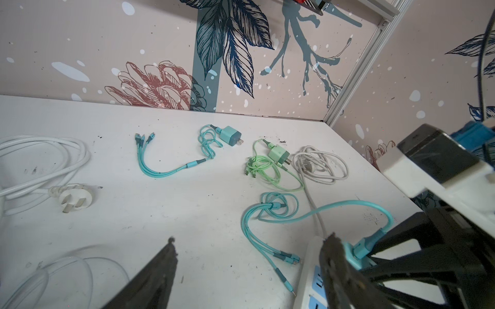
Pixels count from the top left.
If you spun the picture half a turn, which of the white power strip or the teal charger plug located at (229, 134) would sit higher in the frame? the white power strip
If both were identical tools, which would look smaller to this wrist camera, the teal charger plug or the white power strip? the teal charger plug
Which direction would be a mistaken instruction for sliding from the teal charger plug over to the white power strip in this image, right or left? left
Flicking between left and right images of a stereo camera here, which would appear to jump more: the white power strip or the teal charger plug? the white power strip
Moving the teal charger plug only sideways to close the gap with the white power strip, does it go left or right? right
